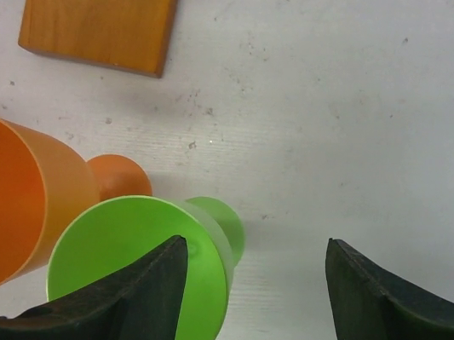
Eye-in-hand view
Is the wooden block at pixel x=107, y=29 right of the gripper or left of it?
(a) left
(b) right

a

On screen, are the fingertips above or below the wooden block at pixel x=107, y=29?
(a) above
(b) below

b

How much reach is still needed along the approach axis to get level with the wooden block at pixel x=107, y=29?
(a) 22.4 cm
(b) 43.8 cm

a

